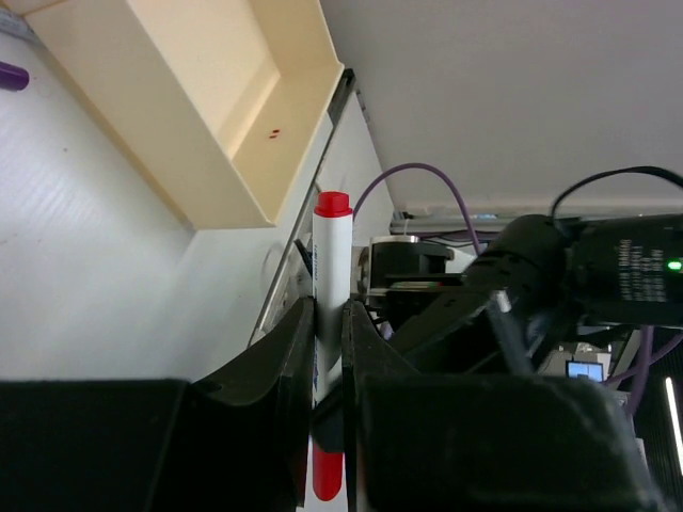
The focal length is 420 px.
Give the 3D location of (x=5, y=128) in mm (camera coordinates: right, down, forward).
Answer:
(-176, -66, 215)

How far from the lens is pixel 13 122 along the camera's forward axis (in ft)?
0.716

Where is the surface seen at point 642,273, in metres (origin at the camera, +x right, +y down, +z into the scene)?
(0.137, 0.008, 0.191)

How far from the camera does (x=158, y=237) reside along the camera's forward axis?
1.011ft

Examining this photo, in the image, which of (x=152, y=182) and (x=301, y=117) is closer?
(x=152, y=182)

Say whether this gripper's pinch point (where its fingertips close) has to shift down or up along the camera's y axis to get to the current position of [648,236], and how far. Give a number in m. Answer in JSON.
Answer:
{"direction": "up", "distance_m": 0.028}

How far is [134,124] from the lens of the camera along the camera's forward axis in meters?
0.256

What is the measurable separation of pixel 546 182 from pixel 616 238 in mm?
568

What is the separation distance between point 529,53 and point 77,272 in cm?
57.9

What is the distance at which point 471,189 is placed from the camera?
767 mm

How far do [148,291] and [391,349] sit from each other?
0.256 m

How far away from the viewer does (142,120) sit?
0.251 meters

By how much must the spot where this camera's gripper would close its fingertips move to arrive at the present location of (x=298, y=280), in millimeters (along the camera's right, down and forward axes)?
(-47, 9, 331)

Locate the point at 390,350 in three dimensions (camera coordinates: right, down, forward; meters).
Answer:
(0.010, 0.021, 0.095)

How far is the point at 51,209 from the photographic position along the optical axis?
23.7 centimetres

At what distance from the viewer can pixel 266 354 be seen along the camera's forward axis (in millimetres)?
92

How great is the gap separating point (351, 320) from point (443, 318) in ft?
0.211

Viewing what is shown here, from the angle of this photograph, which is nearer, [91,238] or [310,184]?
[91,238]

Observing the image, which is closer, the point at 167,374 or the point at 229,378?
the point at 229,378

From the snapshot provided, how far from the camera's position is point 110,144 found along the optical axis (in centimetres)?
27.0

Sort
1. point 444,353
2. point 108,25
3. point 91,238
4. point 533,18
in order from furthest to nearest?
1. point 533,18
2. point 91,238
3. point 108,25
4. point 444,353

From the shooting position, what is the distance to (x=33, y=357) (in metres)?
0.229

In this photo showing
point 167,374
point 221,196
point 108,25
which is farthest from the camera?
point 167,374

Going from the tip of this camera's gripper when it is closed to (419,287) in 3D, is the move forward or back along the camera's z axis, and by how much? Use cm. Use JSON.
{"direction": "forward", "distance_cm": 5.8}

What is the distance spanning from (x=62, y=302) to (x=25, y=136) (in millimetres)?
94

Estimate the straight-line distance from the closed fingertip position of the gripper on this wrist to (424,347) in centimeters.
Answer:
4.2

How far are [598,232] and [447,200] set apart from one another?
1.925 feet
